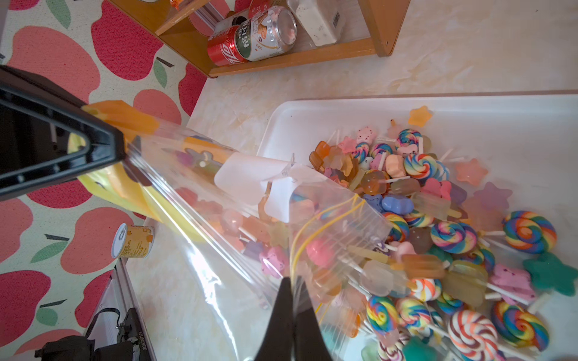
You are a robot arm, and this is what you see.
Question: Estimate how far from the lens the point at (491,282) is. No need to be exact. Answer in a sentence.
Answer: As far as I can tell, the point at (491,282) is 14 cm from the camera.

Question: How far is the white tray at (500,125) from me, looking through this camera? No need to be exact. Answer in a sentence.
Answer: Seen from the camera, the white tray at (500,125) lies at a depth of 18 cm.

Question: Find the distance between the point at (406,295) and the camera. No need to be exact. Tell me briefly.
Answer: The depth of the point at (406,295) is 15 cm.

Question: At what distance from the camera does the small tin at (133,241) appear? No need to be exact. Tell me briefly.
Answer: The depth at the small tin at (133,241) is 48 cm.

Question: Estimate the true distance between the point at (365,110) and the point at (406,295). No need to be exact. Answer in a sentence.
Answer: The point at (365,110) and the point at (406,295) sit about 19 cm from each other.

